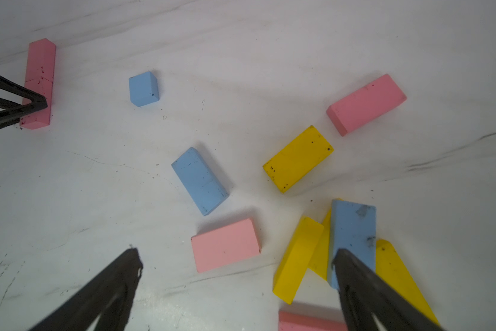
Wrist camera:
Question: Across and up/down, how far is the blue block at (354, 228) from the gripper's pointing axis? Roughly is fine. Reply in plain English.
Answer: Aligning the claw with the blue block at (354, 228) in the tool frame takes 9 centimeters right and 3 centimeters down.

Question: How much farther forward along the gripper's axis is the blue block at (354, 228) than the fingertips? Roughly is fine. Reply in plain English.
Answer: The forward offset of the blue block at (354, 228) from the gripper's fingertips along the approach axis is 5 centimeters.

